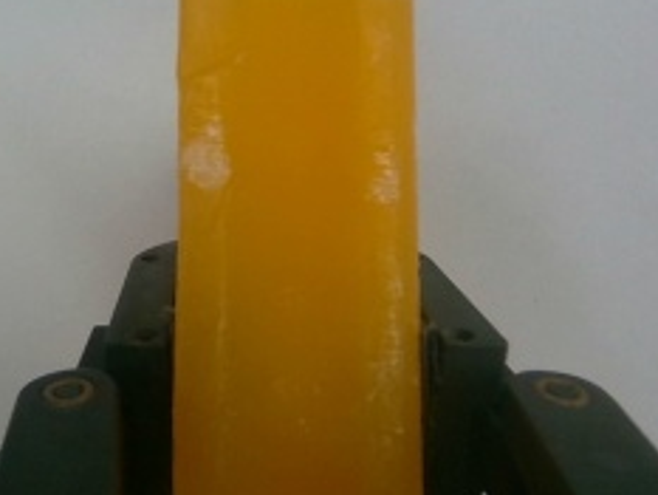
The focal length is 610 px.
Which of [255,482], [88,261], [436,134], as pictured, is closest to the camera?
[255,482]

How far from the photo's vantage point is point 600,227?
0.617ft

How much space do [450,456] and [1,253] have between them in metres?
0.133

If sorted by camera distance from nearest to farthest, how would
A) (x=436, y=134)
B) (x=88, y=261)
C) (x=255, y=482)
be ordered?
1. (x=255, y=482)
2. (x=88, y=261)
3. (x=436, y=134)

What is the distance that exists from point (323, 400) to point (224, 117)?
36 mm

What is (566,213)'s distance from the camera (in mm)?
187

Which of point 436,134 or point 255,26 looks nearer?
point 255,26

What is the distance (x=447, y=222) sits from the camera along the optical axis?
18.1 centimetres

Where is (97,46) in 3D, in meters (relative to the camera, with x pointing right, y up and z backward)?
(-0.068, 0.059, -0.172)

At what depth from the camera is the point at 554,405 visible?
0.075 metres

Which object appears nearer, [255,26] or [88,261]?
[255,26]

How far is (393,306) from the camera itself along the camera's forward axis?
76mm

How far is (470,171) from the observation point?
184mm

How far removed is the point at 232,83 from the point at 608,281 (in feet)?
0.477

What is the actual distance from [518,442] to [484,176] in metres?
0.122

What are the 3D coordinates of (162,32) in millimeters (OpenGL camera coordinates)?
(-49, 63, -176)

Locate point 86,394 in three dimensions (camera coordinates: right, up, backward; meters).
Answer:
(-0.029, -0.017, -0.069)

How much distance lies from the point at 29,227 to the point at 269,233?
0.115 meters

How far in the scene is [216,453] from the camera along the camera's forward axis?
7.1 cm

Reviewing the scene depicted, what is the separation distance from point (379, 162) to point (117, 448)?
0.146 feet

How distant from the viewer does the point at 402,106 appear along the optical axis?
0.078 metres

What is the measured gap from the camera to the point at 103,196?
6.51 inches
